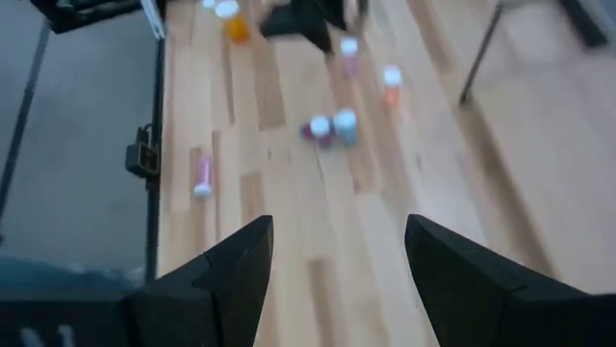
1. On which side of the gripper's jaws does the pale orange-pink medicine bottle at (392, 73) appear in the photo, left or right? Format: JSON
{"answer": "right"}
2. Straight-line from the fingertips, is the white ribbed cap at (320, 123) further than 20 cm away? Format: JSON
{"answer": true}
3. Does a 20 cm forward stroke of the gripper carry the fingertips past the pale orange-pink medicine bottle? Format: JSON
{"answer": false}
